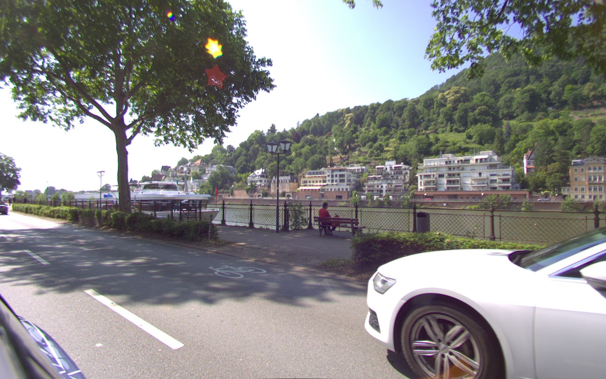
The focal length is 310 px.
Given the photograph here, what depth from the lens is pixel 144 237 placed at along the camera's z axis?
12564 millimetres

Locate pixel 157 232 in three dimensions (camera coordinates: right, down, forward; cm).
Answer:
(-564, 174, 1262)

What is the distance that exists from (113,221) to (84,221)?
209 inches

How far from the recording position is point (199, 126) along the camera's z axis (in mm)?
26947

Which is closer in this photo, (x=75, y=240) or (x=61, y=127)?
(x=75, y=240)

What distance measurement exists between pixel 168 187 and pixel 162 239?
45504 mm

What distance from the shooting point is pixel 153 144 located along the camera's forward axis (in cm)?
2819

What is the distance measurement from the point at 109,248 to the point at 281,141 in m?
7.11

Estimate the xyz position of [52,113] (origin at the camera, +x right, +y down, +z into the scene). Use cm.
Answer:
(-1898, -563, 2431)

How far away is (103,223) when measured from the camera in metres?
16.8

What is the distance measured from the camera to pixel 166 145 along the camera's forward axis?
28.6 metres

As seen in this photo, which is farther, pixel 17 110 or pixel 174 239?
pixel 17 110

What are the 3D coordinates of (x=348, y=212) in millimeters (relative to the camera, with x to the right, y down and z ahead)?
(2186, 1000, 13668)

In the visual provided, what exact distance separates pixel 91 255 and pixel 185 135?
842 inches

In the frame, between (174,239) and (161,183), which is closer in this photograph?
(174,239)

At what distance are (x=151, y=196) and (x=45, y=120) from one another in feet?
69.1

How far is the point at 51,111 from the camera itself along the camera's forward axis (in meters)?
24.3

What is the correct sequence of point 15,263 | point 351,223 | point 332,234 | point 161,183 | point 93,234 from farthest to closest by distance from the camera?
point 161,183 → point 93,234 → point 332,234 → point 351,223 → point 15,263

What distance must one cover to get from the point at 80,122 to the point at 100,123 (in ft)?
19.8

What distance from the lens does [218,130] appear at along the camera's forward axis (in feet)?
80.1

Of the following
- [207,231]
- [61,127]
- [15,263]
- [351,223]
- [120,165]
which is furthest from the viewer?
[61,127]

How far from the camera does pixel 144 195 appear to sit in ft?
150

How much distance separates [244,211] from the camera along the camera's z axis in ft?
50.7
